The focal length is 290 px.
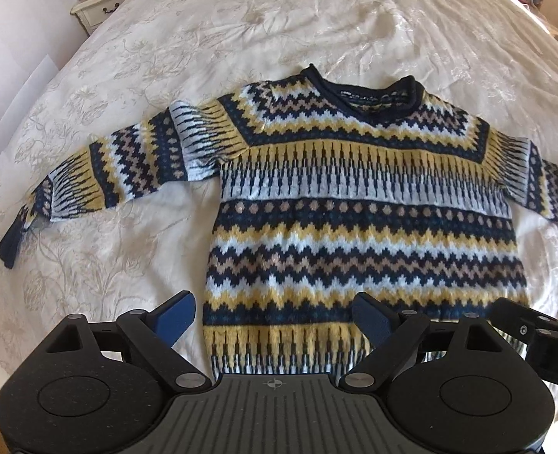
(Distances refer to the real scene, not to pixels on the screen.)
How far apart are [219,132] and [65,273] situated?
0.277 meters

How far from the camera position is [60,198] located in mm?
323

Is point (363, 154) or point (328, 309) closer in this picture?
point (328, 309)

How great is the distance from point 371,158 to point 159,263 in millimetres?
289

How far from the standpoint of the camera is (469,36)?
48.9cm

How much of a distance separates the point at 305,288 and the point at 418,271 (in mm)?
125

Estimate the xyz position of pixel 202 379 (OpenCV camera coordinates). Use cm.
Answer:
(-1.8, 3.7, 6.1)

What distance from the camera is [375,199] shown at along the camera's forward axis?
0.326 meters

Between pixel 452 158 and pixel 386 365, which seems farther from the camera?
pixel 452 158

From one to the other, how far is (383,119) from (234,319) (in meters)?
0.335

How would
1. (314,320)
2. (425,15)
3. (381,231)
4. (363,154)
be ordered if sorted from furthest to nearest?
(425,15)
(363,154)
(381,231)
(314,320)

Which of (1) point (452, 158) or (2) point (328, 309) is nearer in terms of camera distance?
(2) point (328, 309)

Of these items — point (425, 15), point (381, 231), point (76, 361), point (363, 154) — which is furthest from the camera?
point (425, 15)

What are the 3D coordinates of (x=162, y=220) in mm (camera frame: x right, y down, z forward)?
(-144, -9, 334)

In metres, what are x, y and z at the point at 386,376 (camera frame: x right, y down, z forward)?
(0.027, 0.038, 0.061)

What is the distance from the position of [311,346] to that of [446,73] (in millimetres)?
520

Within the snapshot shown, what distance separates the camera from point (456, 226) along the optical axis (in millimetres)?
305

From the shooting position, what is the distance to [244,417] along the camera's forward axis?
0.161 ft

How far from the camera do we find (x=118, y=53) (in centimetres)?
48.1

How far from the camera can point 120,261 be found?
1.002ft

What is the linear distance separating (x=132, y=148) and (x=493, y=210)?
0.507m

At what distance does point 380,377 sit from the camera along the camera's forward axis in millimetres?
62

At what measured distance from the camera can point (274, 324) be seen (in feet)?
0.868
